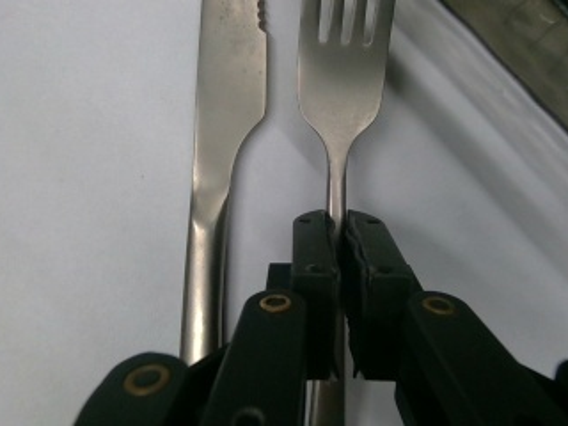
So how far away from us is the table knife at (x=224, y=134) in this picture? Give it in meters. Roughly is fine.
Somewhere near 0.11 meters.
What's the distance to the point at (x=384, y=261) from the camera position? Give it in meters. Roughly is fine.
That's 0.07 meters.
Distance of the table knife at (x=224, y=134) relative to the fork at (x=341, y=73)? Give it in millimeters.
Roughly 40 millimeters.
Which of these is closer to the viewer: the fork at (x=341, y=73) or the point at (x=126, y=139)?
The fork at (x=341, y=73) is closer.
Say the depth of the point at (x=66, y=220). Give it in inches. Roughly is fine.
That's 5 inches.
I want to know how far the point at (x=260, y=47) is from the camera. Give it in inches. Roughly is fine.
Maybe 4 inches.
